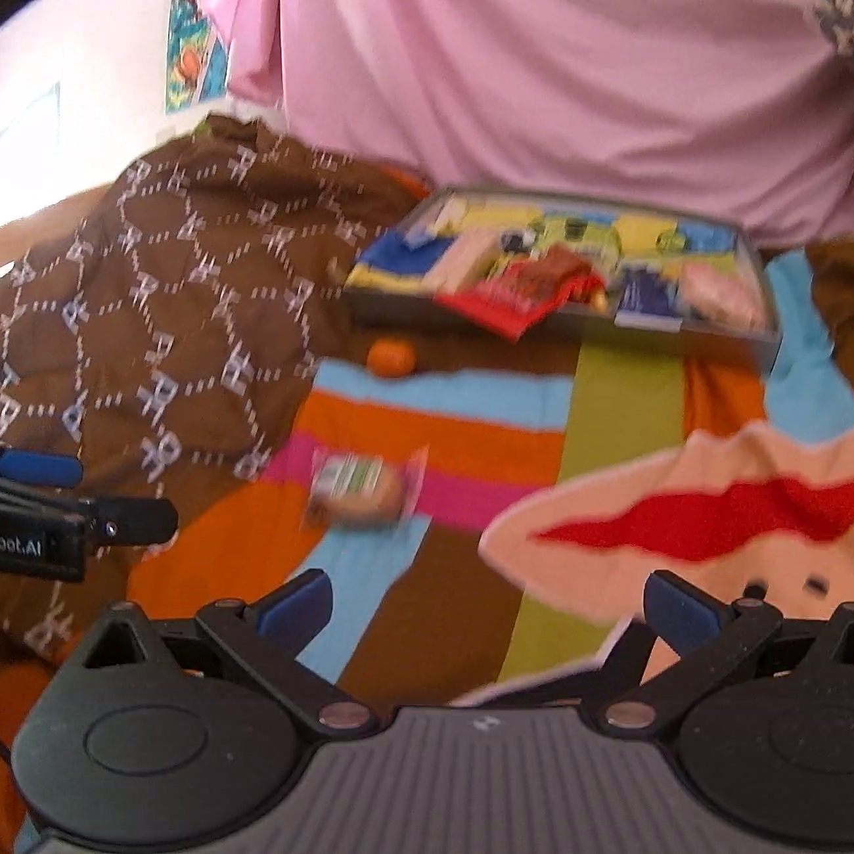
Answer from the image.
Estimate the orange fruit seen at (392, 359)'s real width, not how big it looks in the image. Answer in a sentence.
I'd put it at 0.039 meters.
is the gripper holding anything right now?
No, its jaws are open and empty.
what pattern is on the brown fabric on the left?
It has white dotted lines forming a diamond-like grid, with small white angular symbols along them.
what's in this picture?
A robot gripper faces a bed-like surface with colourful patterned fabric, a small orange round object, a clear-wrapped item and a shallow grey tray of assorted packets, with pink cloth hanging behind.
